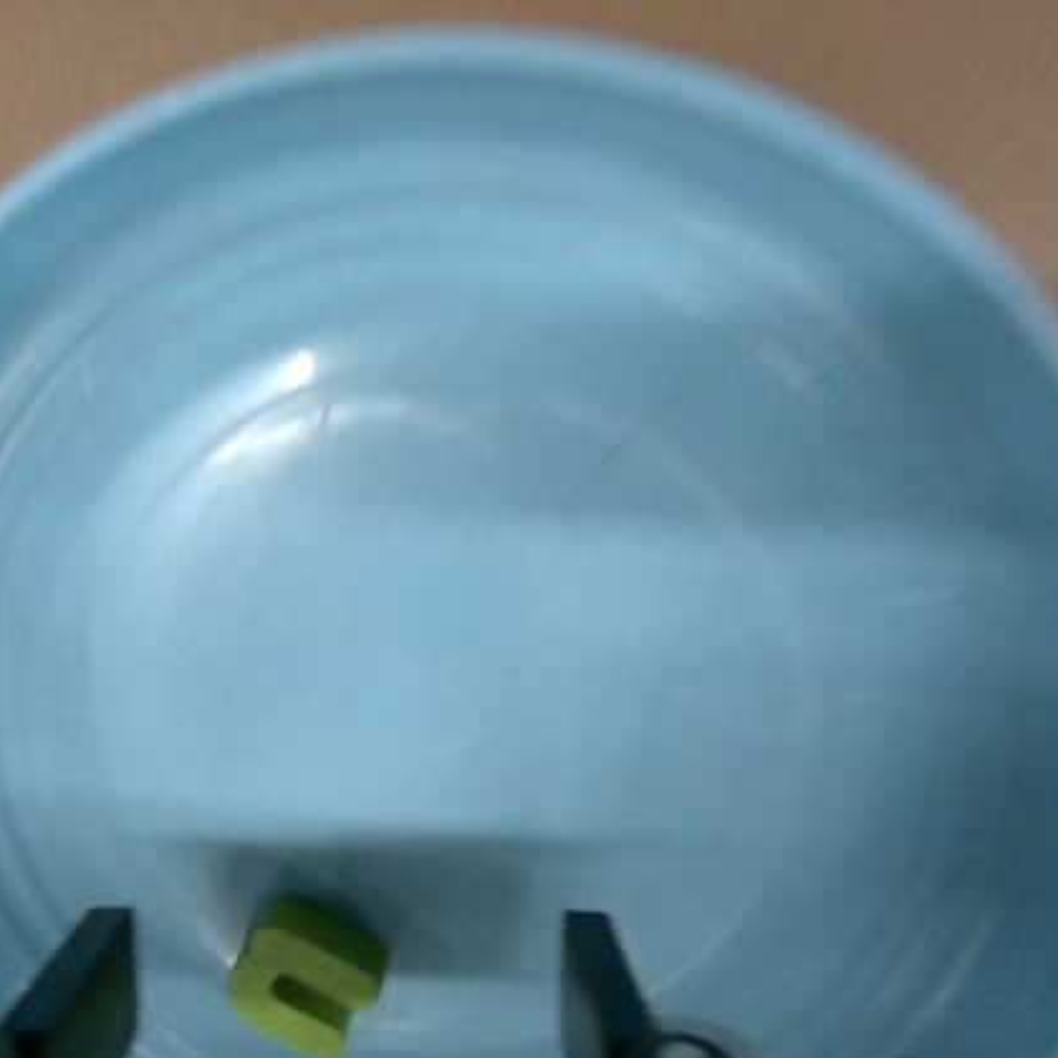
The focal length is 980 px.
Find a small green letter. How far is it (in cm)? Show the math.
Location: (306, 978)
Edge pixels: (273, 1039), (341, 915)
Apparent size = sqrt((341 - 273)^2 + (1039 - 915)^2) = 141 px
Real size: about 2.5 cm
Depth = focal length * real size / apparent size = 980 * 2.5 / 141 = 17.4 cm
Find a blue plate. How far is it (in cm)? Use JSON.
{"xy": [475, 380], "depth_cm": 14.4}
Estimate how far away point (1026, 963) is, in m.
0.14
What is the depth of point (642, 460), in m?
0.14
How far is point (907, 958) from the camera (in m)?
0.16
